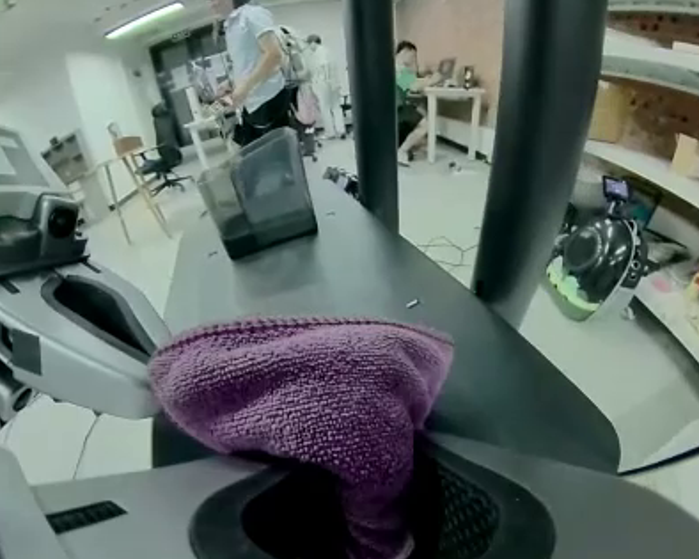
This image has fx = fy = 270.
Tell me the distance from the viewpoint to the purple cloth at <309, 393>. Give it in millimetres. approximately 70 millimetres
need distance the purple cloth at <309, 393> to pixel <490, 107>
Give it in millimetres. approximately 3290 millimetres
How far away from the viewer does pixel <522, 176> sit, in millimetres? approximately 121 millimetres
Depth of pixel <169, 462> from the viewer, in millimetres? approximately 119 millimetres
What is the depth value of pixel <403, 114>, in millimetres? approximately 2536 millimetres
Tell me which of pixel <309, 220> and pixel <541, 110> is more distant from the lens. pixel <309, 220>
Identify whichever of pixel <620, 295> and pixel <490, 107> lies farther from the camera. pixel <490, 107>
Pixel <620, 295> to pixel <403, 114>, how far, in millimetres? approximately 2586 millimetres
